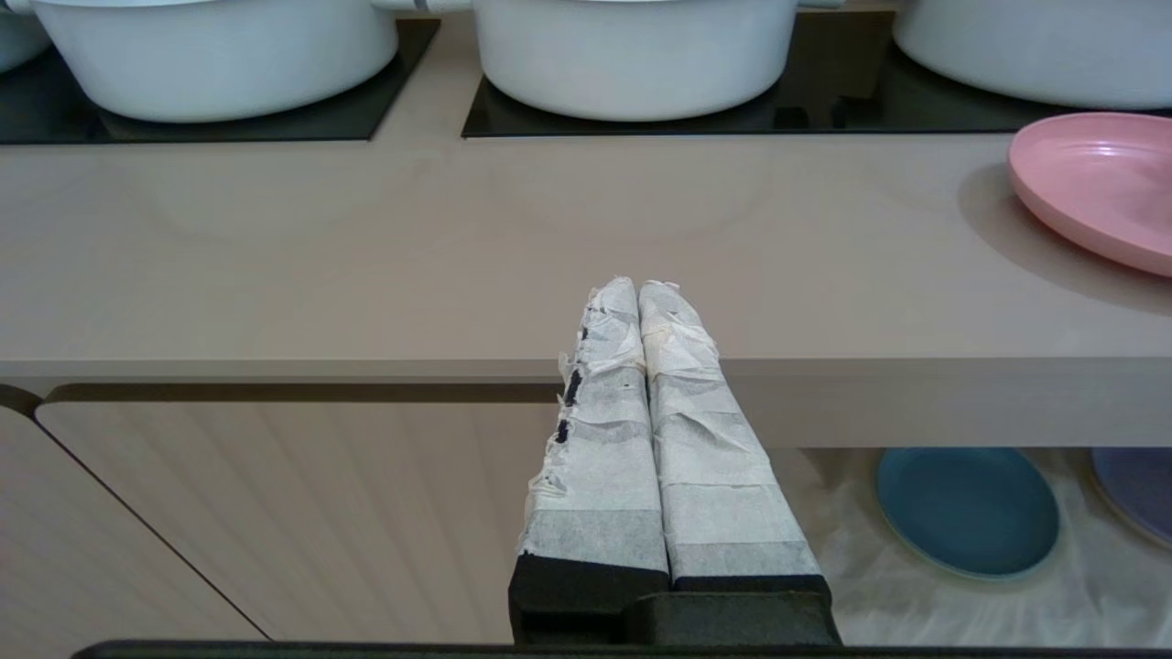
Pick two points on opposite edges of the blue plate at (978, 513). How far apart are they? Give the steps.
True size ≈ 18.8 cm
Edges: (884, 513), (1058, 513)
Apparent size = 1058 - 884 = 174 px
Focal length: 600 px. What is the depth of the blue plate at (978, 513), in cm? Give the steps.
Distance = focal length × true size / apparent size = 600 × 18.8 / 174 = 64.8 cm
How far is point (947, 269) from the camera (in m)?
0.349
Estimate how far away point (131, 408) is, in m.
0.331
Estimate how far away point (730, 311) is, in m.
0.329
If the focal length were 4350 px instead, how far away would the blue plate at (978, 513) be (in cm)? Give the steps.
Distance = focal length × true size / apparent size = 4350 × 18.8 / 174 = 470.0 cm
